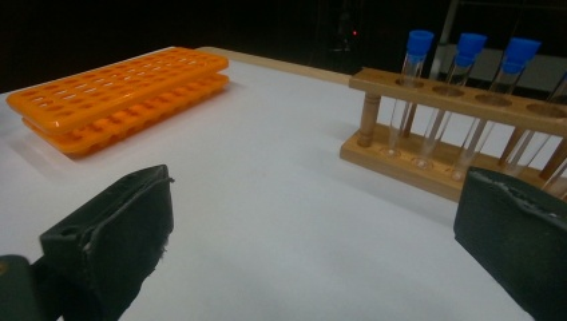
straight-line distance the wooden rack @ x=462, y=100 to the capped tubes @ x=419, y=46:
5 centimeters.
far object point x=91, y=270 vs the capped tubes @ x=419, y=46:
The capped tubes @ x=419, y=46.
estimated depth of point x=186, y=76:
37 centimeters.
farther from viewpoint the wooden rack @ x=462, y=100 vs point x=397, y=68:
Point x=397, y=68.
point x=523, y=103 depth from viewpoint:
20 centimeters.
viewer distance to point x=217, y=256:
21 centimeters.
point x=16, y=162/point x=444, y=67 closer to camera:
Point x=16, y=162.
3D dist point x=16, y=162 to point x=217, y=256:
27 centimeters.
